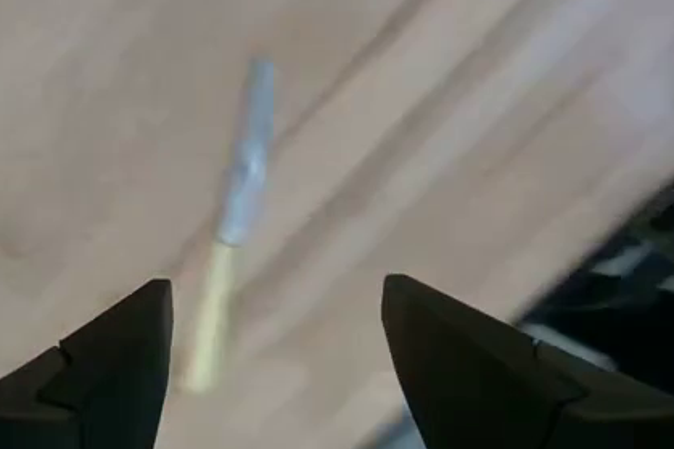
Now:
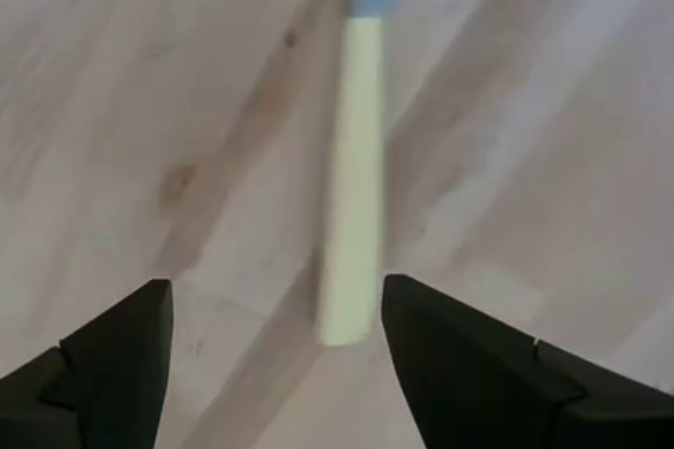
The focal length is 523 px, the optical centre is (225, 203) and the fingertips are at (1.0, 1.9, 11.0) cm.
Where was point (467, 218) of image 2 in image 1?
[267, 336]
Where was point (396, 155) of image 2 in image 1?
[235, 304]
